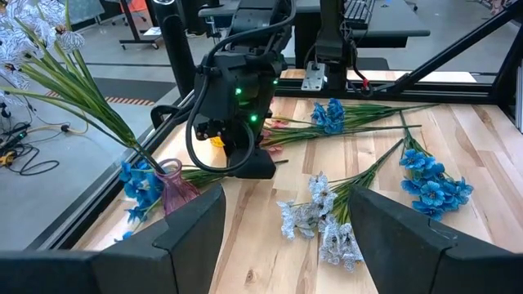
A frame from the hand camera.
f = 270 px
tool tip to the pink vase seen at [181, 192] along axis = 229 mm
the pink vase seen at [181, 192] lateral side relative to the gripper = left
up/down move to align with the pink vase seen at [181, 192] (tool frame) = down by 127 mm
